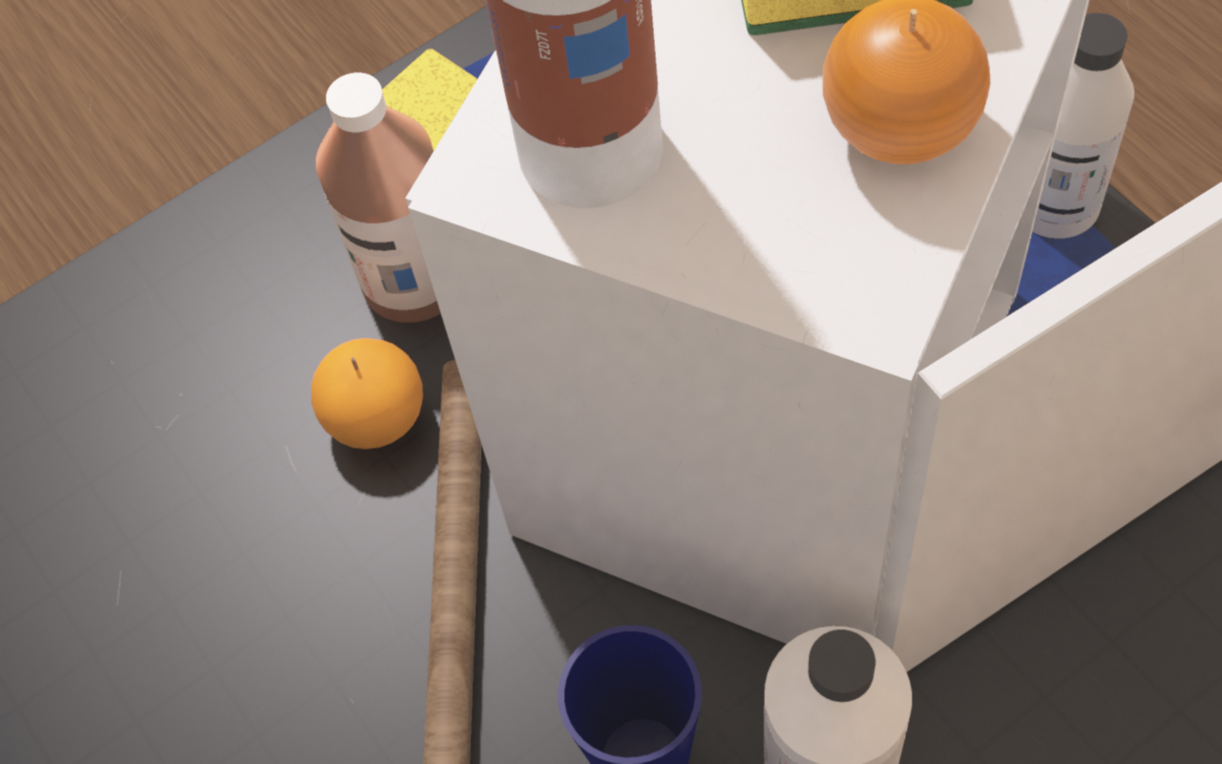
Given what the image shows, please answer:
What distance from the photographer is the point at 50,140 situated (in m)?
1.962

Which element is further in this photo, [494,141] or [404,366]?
[404,366]

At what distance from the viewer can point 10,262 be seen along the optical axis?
6.173ft

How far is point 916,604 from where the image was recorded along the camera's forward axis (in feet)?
2.701

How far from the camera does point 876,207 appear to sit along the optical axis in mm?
675

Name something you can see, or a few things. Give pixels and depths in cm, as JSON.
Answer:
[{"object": "bottle", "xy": [1087, 131], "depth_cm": 95.0}]

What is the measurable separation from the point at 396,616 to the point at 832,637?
11.39 inches

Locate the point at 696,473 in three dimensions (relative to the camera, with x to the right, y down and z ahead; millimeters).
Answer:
(40, 42, 790)

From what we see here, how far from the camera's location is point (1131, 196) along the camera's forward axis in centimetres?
181.2

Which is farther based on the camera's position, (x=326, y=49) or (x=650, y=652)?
(x=326, y=49)

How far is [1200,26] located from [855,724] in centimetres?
138.3

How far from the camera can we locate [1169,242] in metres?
0.657

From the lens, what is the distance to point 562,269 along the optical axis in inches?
26.75

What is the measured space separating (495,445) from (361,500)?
0.513ft

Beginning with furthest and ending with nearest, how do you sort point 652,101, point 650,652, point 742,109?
point 650,652
point 742,109
point 652,101

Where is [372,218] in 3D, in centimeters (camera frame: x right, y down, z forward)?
(-13.4, -9.2, 95.3)

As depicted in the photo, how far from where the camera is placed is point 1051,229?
103.5cm

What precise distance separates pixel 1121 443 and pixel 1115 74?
233 mm
